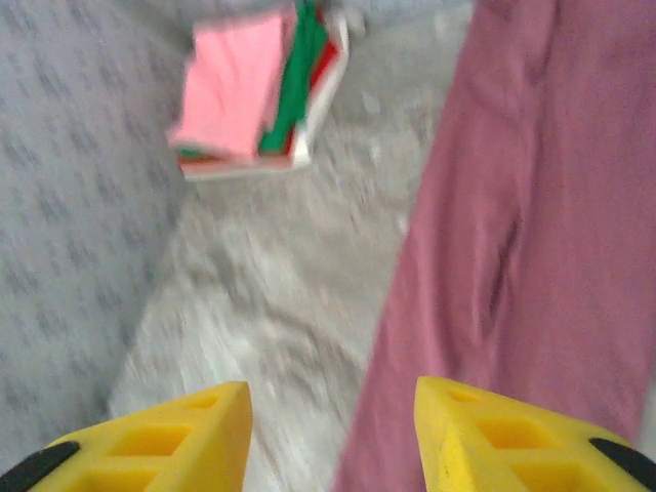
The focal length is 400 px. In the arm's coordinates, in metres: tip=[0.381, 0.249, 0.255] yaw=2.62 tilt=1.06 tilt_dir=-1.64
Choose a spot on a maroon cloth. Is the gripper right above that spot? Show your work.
Maroon cloth: at (523, 297)
Where the gripper would land: (554, 423)
Offset right in the picture ≈ 0.000 m
Offset up in the picture ≈ 0.086 m
Picture right, in the arm's axes = (cos(yaw), sin(yaw)) = (cos(2.62), sin(2.62)) = (-0.867, 0.498)
Picture up, in the arm's axes = (-sin(yaw), cos(yaw)) = (-0.498, -0.867)
Move = offset right · picture right + offset up · picture up = 0.000 · (-0.867, 0.498) + 0.086 · (-0.498, -0.867) = (-0.043, -0.075) m
Goal = tip + move = (0.381, 0.249) + (-0.043, -0.075) = (0.338, 0.174) m
Length of the move = √((-0.043)² + (-0.075)²) = 0.086 m
Lined up (within 0.02 m)? 0.086 ≥ 0.02, so no
